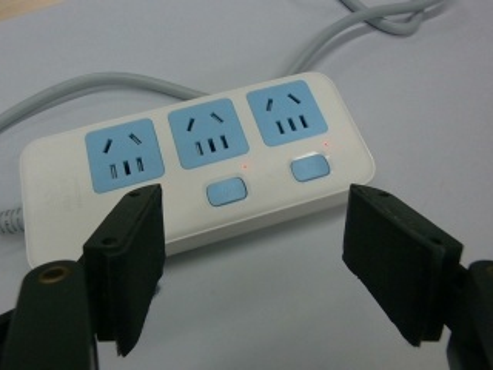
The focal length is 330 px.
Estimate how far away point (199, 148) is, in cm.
16.6
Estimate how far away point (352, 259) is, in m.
0.096
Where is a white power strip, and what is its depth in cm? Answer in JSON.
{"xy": [253, 153], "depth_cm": 16.4}
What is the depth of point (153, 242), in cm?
8.7
